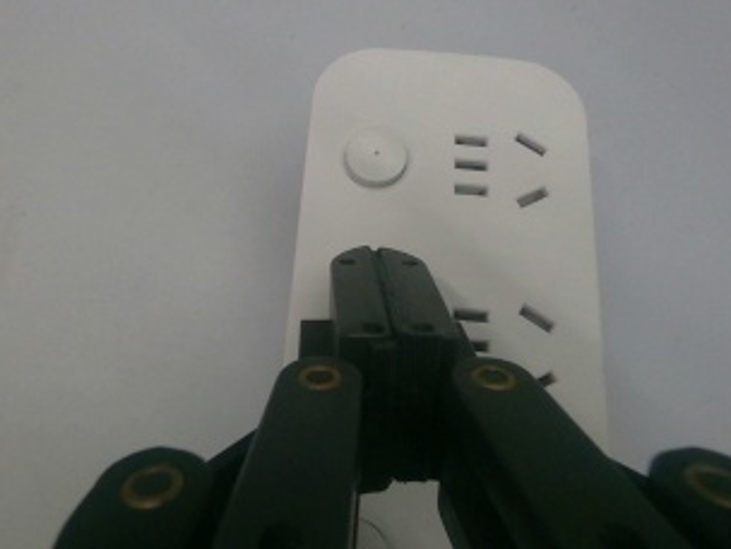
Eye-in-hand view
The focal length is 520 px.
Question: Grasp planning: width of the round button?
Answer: 0.6 inches

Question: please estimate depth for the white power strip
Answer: 4.5 inches

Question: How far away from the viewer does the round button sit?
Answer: 4.6 inches

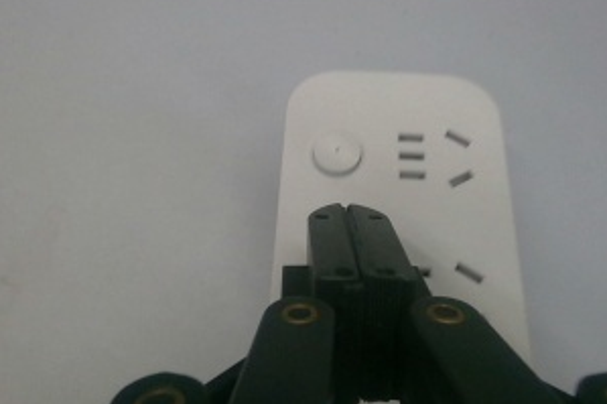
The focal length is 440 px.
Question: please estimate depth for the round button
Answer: 5.0 inches

